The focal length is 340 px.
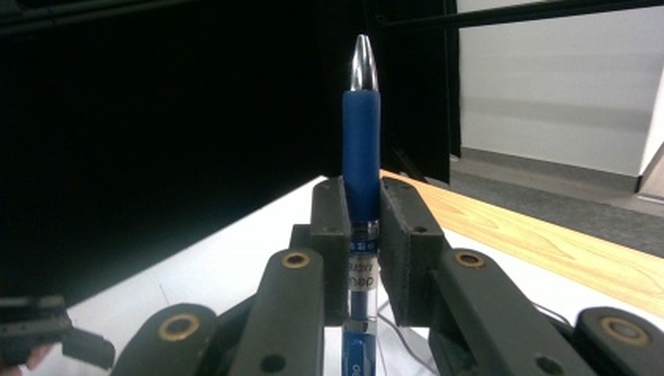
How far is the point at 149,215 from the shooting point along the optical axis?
3.420 ft

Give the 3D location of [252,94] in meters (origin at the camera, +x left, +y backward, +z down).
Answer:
(0.263, -1.142, -0.311)

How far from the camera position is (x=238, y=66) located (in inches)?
42.70

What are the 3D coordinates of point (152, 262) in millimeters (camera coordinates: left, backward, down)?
(576, -1094, 242)

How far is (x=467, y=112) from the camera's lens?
1.756 metres

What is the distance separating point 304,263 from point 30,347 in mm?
290

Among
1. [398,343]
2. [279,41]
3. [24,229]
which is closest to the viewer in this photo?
[398,343]

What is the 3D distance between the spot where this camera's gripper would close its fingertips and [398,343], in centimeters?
21.6

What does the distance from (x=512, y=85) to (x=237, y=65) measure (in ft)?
3.938

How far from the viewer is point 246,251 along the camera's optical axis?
17.76 inches

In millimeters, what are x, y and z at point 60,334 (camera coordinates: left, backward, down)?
(202, -252, 110)

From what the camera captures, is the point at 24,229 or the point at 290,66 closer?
the point at 24,229

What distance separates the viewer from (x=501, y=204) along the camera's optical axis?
150.1 cm

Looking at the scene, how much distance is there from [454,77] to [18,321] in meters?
1.790

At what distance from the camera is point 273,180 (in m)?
1.291

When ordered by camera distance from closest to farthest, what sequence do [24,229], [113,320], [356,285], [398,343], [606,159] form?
[356,285], [398,343], [113,320], [24,229], [606,159]

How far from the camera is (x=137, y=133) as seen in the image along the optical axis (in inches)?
37.72

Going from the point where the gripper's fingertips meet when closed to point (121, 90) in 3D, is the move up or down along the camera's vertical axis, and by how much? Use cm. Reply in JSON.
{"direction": "up", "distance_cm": 26.7}

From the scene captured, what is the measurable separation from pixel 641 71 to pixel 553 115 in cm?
31.3

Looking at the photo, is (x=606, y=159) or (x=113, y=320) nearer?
(x=113, y=320)

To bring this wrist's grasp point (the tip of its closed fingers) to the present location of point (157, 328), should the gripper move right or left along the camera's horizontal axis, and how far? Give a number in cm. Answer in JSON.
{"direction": "left", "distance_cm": 3.6}

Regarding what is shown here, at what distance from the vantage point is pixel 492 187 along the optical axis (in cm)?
163.4

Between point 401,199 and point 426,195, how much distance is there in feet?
1.471

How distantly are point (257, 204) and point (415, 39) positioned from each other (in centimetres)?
81.4

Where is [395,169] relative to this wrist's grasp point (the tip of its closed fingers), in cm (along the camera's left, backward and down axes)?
(-27.2, -138.1, -8.3)

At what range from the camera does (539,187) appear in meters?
1.553

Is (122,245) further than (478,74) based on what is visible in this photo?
No
